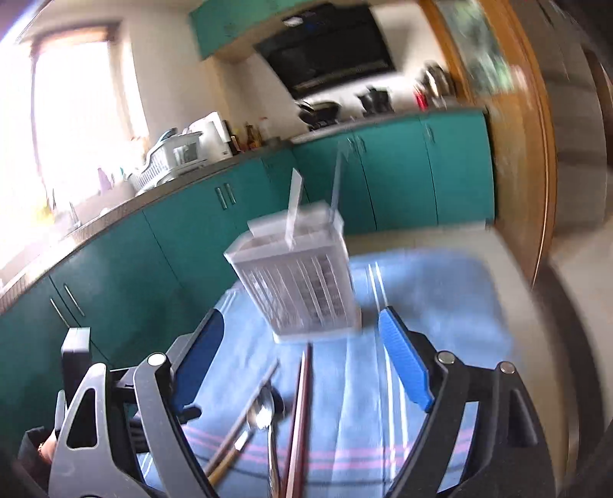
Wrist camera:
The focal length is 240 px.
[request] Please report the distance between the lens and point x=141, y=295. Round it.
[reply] 23 inches
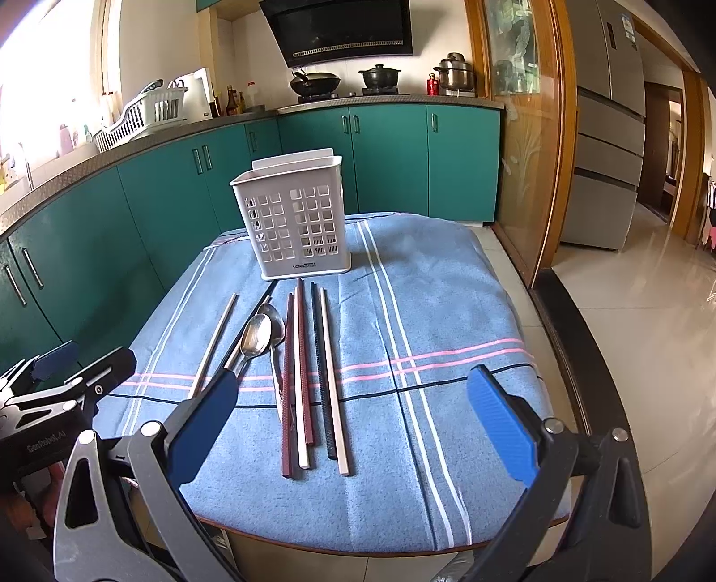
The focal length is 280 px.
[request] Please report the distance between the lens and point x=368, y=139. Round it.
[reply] 54 inches
